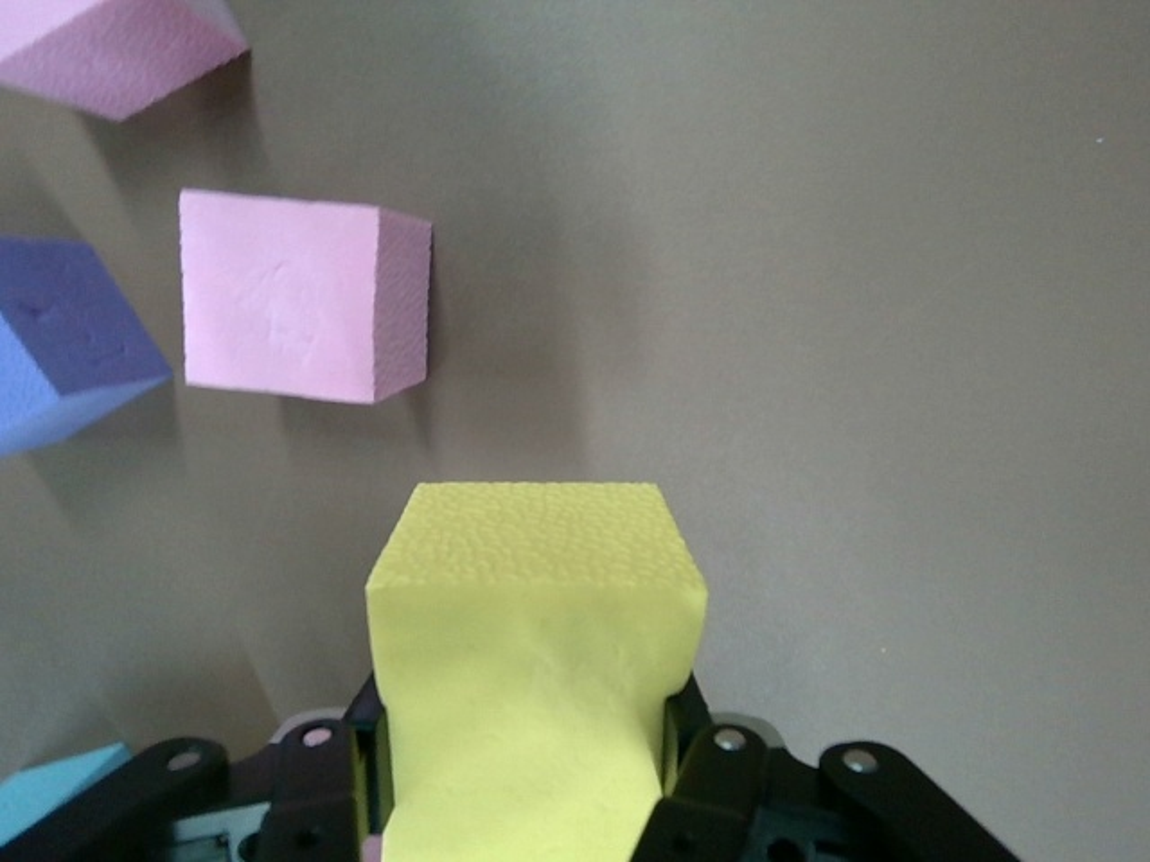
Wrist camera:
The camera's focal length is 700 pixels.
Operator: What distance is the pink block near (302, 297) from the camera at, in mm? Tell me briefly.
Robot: I'd estimate 215 mm.
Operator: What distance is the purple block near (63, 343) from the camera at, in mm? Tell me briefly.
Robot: I'd estimate 239 mm.
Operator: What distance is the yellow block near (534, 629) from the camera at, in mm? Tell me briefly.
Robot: I'd estimate 125 mm.
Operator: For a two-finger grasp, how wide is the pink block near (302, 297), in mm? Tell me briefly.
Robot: My estimate is 82 mm.
